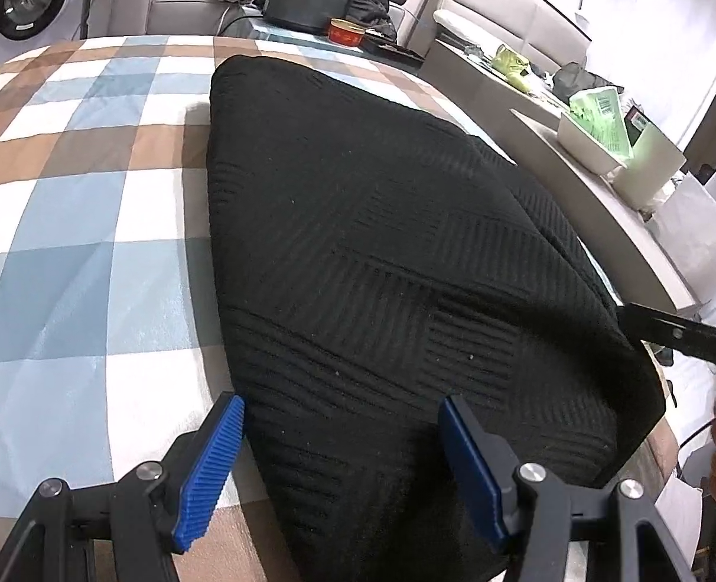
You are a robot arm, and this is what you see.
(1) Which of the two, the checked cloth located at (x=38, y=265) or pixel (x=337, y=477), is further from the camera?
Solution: the checked cloth located at (x=38, y=265)
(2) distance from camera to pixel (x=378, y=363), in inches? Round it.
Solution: 5 inches
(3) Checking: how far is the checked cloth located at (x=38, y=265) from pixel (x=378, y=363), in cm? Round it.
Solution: 18 centimeters
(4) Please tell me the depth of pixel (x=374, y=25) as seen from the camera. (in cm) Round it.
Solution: 137 centimeters
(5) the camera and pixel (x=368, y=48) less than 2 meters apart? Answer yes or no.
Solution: yes
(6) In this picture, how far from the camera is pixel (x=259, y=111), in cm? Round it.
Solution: 23 centimeters
